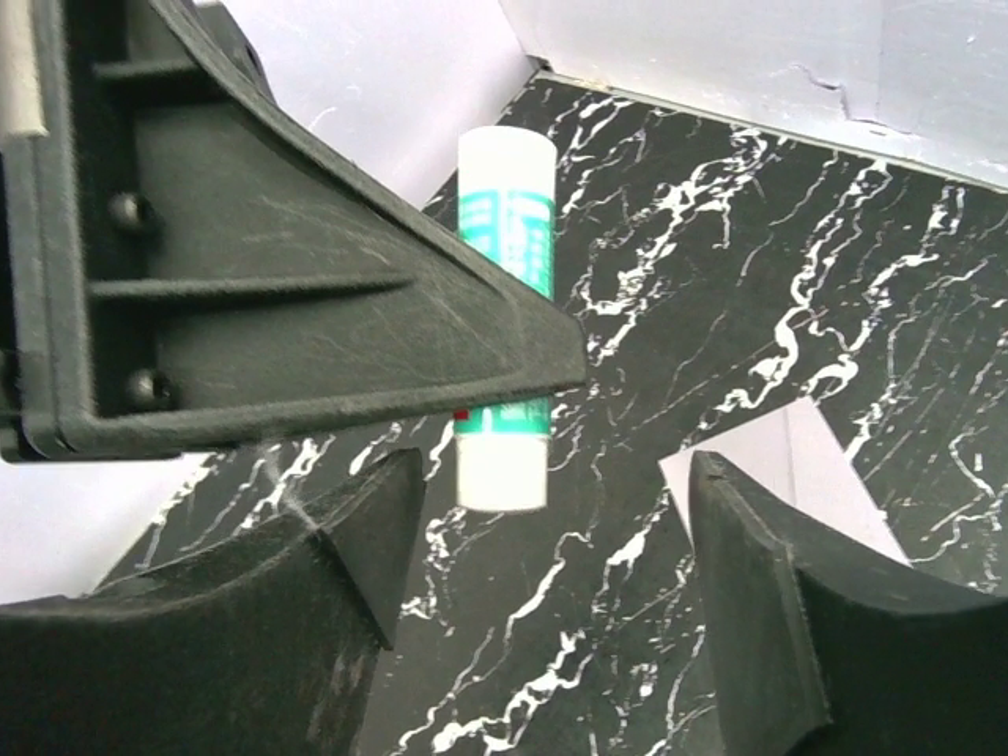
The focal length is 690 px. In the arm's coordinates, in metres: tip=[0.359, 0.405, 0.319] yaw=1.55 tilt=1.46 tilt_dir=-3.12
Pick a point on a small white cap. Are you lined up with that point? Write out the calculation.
Small white cap: at (500, 457)
Spot straight below the gripper: (551, 465)
Gap right in the picture ≈ -0.001 m
Gap up in the picture ≈ -0.009 m
Picture right, in the arm's axes = (cos(yaw), sin(yaw)) = (cos(1.55), sin(1.55)) = (0.021, 1.000)
Picture up, in the arm's axes = (-sin(yaw), cos(yaw)) = (-1.000, 0.021)
Move = gap right × picture right + gap up × picture up = -0.001 × (0.021, 1.000) + (-0.009) × (-1.000, 0.021) = (0.009, -0.001) m
New position = tip + move = (0.359, 0.405) + (0.009, -0.001) = (0.368, 0.404) m
Distance to move = √(0.009² + (-0.001)²) = 0.009 m
Lined up (within 0.02 m)? 0.009 < 0.02, so yes
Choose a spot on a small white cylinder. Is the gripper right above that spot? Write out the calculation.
Small white cylinder: at (504, 156)
Spot straight below the gripper: (551, 465)
Gap right in the picture ≈ 0.009 m (measured parallel to the ground, though from here the point appears left of the landing spot)
Gap up in the picture ≈ 0.042 m
Picture right, in the arm's axes = (cos(yaw), sin(yaw)) = (cos(1.55), sin(1.55)) = (0.021, 1.000)
Picture up, in the arm's axes = (-sin(yaw), cos(yaw)) = (-1.000, 0.021)
Move = gap right × picture right + gap up × picture up = 0.009 × (0.021, 1.000) + 0.042 × (-1.000, 0.021) = (-0.042, 0.010) m
New position = tip + move = (0.359, 0.405) + (-0.042, 0.010) = (0.317, 0.415) m
Distance to move = √((-0.042)² + 0.010²) = 0.043 m
Lined up (within 0.02 m)? 0.043 ≥ 0.02, so no
